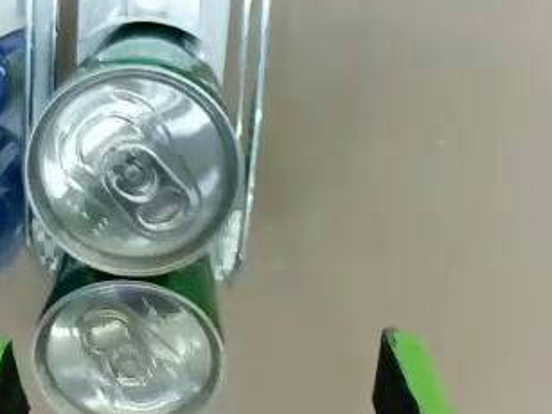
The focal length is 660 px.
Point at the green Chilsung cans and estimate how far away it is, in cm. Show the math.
Position in the image: (133, 166)
Endpoints: (66, 84), (220, 230)
Apparent span = sqrt((220 - 66)^2 + (230 - 84)^2) = 212 px
True span ≈ 5.0 cm
Distance from the camera = focal length * true span / apparent span = 660 * 5.0 / 212 = 15.6 cm
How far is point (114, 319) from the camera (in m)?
0.16
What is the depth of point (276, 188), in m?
0.31
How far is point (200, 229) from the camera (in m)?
0.16
